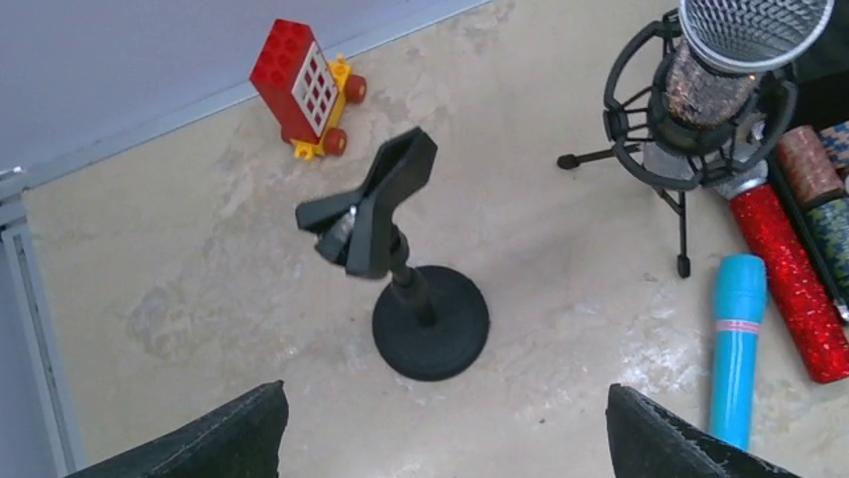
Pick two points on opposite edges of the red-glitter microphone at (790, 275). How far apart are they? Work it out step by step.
Physical span ≈ 3.9 cm
Edge pixels: (769, 287), (810, 266)
Apparent span = sqrt((810 - 769)^2 + (287 - 266)^2) = 46 px
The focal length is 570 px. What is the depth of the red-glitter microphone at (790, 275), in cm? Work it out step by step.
Depth = focal length * physical span / apparent span = 570 * 3.9 / 46 = 48.3 cm
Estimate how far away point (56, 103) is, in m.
0.568
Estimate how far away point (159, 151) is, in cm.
60.6
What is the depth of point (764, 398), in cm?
51.2
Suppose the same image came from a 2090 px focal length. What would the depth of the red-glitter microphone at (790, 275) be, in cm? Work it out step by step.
Depth = focal length * physical span / apparent span = 2090 * 3.9 / 46 = 177.2 cm
